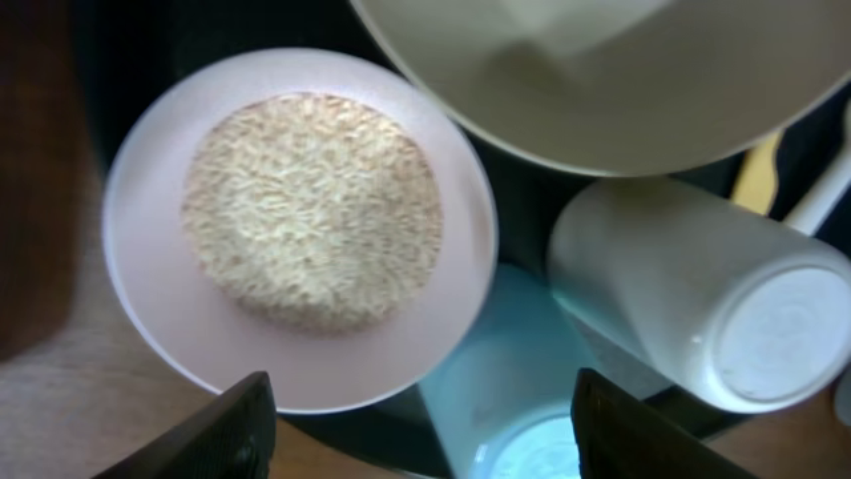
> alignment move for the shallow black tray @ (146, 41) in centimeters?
Move 9.8 cm to the left and 6.9 cm up.
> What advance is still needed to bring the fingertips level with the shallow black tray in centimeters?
It's 9.4 cm.
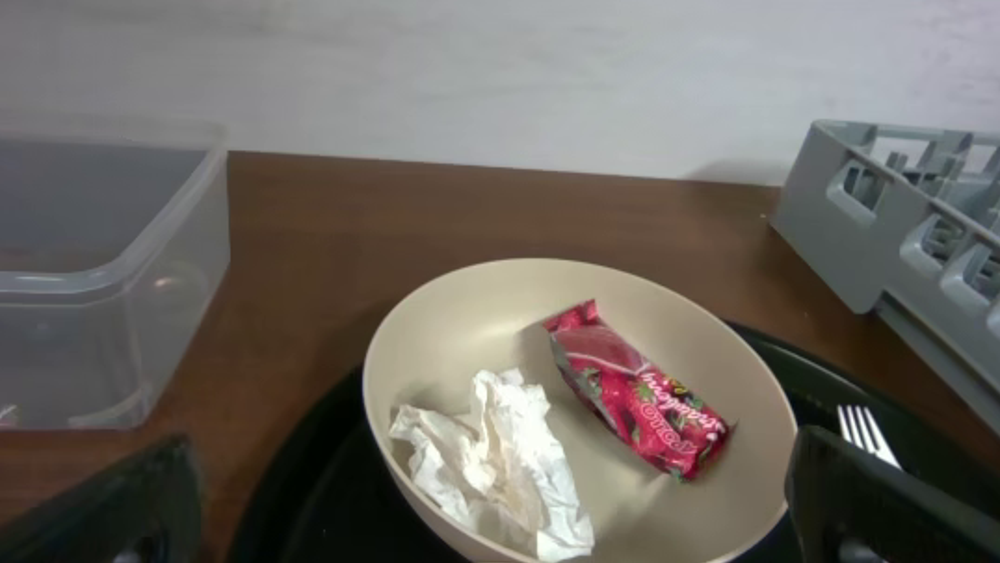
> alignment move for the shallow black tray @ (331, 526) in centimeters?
Move 7.2 cm to the left and 14.8 cm down.
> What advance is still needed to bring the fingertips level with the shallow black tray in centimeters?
It's 10.8 cm.
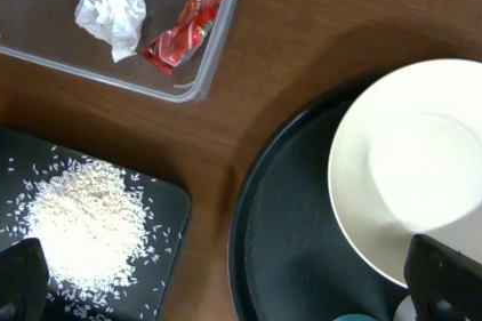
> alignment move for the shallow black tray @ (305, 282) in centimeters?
Move 7.6 cm to the right and 23.1 cm down.
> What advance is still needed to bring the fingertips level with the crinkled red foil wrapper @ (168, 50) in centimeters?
It's 29.5 cm.
